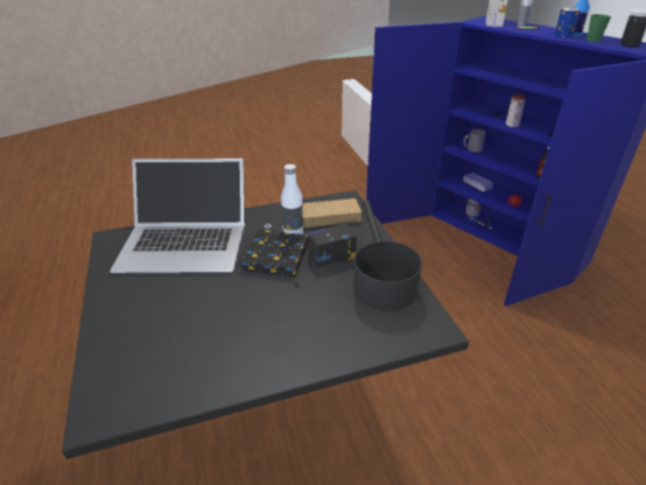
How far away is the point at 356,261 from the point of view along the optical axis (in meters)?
1.208

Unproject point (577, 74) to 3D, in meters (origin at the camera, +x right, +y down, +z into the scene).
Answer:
(0.857, -0.566, 1.561)

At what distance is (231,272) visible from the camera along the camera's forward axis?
4.206 feet

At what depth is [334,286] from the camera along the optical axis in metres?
1.241

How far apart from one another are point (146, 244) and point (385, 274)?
69.1 cm

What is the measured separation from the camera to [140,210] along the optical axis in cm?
145.2

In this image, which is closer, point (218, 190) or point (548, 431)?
point (218, 190)

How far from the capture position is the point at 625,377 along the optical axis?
1846 millimetres

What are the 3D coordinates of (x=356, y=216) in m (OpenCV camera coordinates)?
(0.104, -0.082, 1.475)

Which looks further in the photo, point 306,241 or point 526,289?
point 526,289

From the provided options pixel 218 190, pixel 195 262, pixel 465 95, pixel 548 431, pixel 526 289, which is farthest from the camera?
pixel 465 95

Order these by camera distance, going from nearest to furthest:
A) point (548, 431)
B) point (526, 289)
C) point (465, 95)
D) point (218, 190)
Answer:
point (218, 190), point (548, 431), point (526, 289), point (465, 95)

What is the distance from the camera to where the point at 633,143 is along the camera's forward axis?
1.975m

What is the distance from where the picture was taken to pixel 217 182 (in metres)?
1.446

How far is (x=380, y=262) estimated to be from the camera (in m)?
1.280

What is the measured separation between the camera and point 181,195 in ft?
4.754

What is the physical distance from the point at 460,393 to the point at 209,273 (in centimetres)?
109.4

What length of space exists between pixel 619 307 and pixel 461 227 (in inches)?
34.63

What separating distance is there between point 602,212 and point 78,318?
2411 mm

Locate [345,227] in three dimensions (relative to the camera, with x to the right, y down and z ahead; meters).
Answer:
(0.064, -0.041, 1.327)

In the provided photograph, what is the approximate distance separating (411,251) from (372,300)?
0.171 metres
